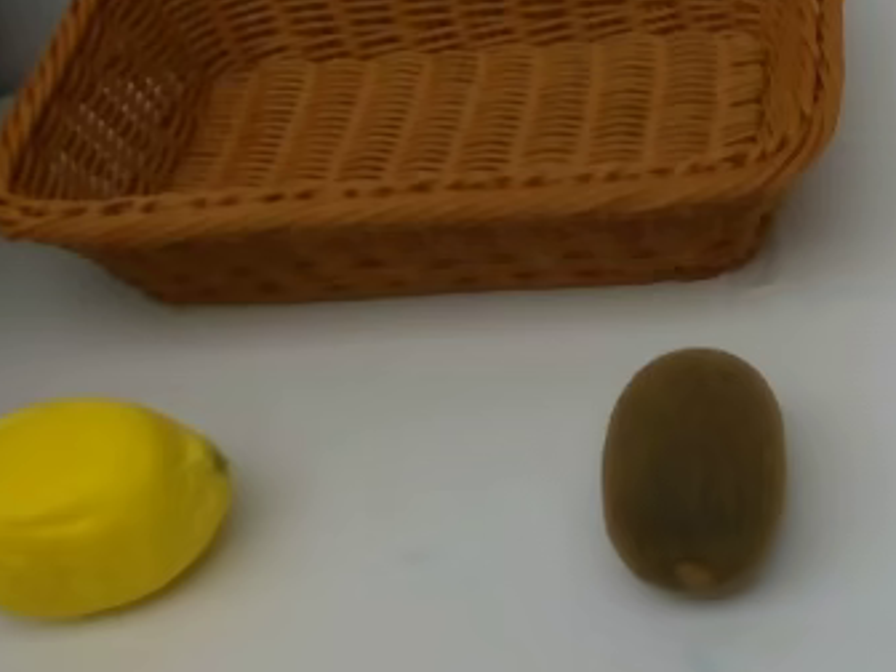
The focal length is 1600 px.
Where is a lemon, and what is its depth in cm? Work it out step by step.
Location: (73, 508)
Opposite edges: (80, 401), (80, 617)
Size in pixels = 617 - 401 = 216 px
True size: about 6.3 cm
Distance = focal length * true size / size in pixels = 1600 * 6.3 / 216 = 46.7 cm
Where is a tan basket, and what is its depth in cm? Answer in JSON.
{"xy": [542, 86], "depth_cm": 64.5}
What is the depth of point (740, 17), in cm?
64.5
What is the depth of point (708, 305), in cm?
54.4
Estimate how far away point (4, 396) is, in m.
0.57
